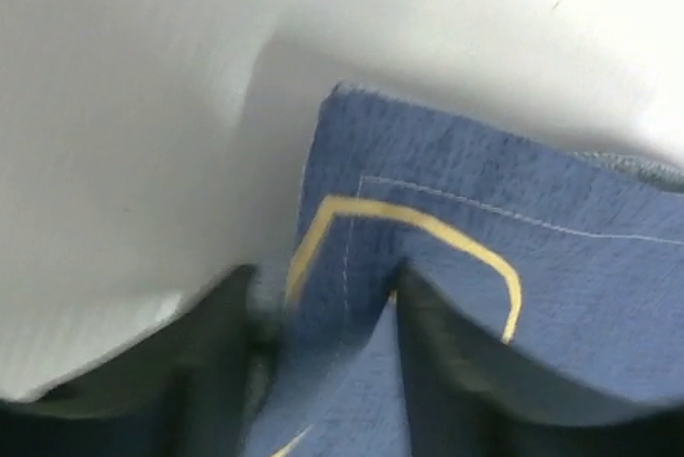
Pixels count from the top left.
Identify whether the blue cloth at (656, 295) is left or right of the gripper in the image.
right
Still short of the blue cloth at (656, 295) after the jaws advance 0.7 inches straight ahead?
Yes.
